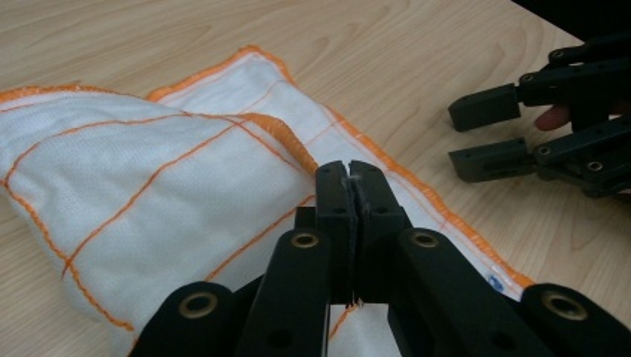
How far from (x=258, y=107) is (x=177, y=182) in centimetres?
7.5

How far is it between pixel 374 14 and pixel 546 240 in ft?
0.74

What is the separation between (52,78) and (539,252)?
1.015 feet

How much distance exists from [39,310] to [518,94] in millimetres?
270

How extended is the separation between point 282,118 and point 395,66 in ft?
0.36

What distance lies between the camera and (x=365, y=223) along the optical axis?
80 millimetres

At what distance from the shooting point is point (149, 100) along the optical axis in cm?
19.3

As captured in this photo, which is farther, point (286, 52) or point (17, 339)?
point (286, 52)

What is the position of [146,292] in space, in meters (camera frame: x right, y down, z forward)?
(-0.066, 0.045, 0.127)

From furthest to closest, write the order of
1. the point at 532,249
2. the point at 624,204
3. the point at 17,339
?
the point at 624,204, the point at 532,249, the point at 17,339

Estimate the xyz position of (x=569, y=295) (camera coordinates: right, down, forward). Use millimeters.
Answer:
(46, 21, 57)

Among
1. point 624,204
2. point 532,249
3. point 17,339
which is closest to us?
point 17,339

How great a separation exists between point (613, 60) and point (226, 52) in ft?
0.76

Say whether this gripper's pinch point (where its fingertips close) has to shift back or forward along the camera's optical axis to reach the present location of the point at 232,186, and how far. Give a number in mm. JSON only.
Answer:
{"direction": "forward", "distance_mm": 48}

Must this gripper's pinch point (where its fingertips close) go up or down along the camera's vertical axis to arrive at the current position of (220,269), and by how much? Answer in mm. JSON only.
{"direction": "down", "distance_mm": 33}

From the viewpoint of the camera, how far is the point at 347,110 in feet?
0.72

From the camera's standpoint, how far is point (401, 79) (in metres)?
0.25

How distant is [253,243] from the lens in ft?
0.50

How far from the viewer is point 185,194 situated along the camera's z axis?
0.15 m

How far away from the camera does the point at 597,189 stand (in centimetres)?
14.7

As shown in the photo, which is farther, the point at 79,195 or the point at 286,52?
the point at 286,52

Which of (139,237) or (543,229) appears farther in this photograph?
(543,229)

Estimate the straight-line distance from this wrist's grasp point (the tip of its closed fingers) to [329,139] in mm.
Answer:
94

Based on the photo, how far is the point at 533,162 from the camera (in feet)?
0.55

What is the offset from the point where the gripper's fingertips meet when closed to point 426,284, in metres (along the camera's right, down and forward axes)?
(0.010, 0.013, -0.053)

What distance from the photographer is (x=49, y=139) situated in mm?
154

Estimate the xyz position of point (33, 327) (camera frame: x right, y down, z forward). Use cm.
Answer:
(-11.4, 6.1, 13.0)
